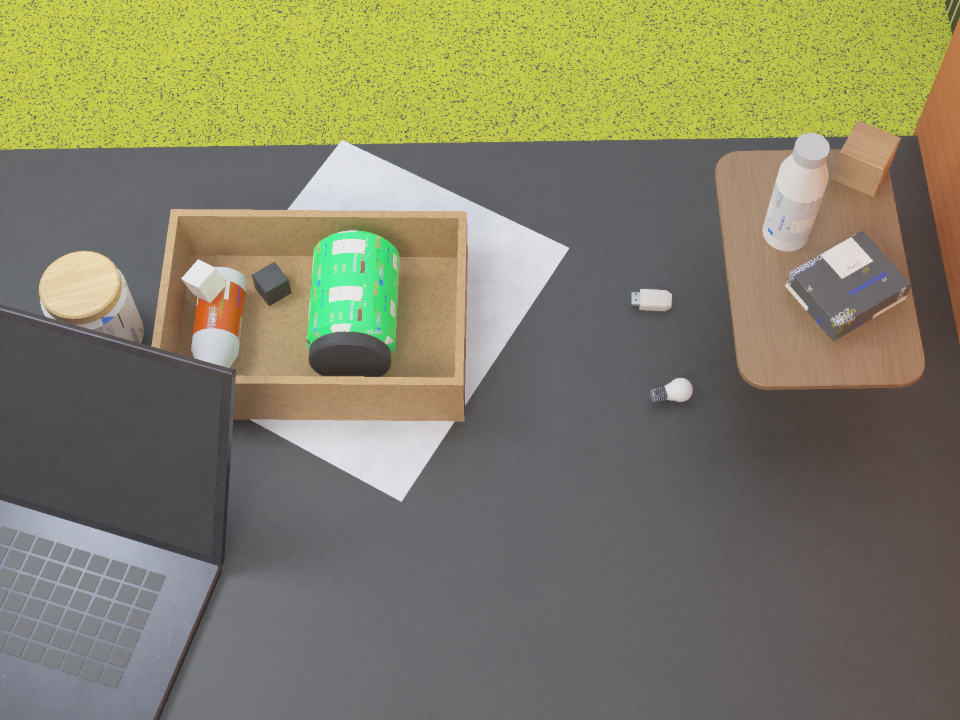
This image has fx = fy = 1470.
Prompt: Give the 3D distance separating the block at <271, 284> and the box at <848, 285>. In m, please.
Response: 0.57

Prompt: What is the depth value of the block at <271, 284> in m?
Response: 1.49

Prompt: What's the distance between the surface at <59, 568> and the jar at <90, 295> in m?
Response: 0.26

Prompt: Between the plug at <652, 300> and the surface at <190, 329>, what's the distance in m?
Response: 0.47

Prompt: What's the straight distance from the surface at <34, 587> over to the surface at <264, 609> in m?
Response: 0.21

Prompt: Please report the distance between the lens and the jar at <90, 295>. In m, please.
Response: 1.40

